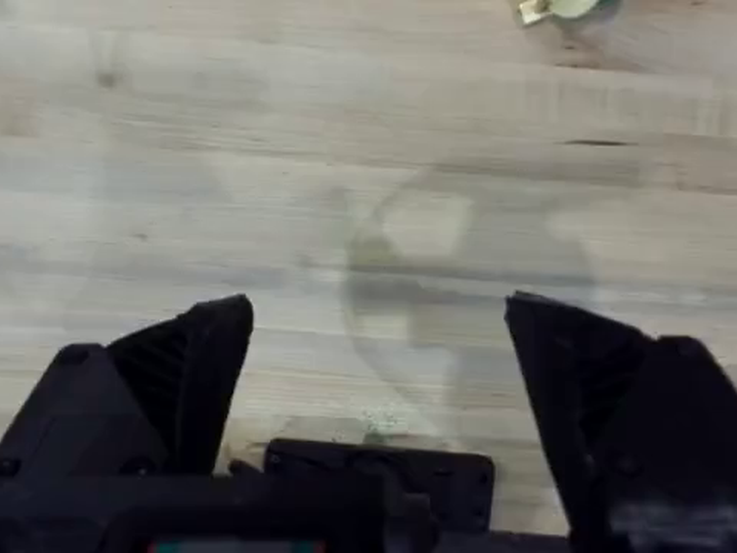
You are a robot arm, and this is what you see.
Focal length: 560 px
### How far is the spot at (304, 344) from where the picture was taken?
About 48.8 cm

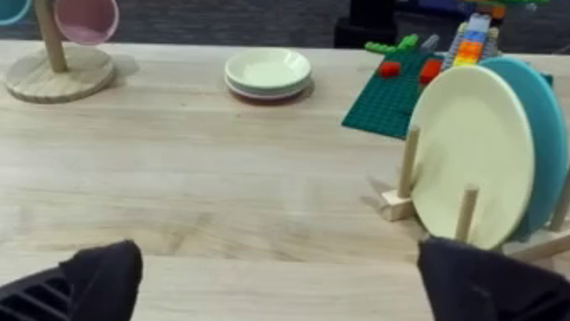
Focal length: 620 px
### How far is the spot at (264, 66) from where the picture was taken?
About 58.6 cm

